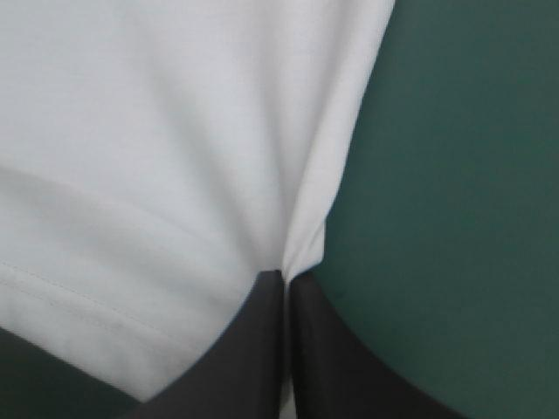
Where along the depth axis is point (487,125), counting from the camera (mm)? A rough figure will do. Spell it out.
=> Two hundred fifty-two millimetres.
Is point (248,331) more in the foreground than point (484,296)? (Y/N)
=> Y.
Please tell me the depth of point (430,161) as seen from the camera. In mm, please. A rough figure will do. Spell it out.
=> Two hundred forty-nine millimetres.
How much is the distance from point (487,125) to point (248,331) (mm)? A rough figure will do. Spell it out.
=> Two hundred nineteen millimetres.
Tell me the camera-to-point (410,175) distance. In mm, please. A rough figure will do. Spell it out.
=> Two hundred forty-eight millimetres.
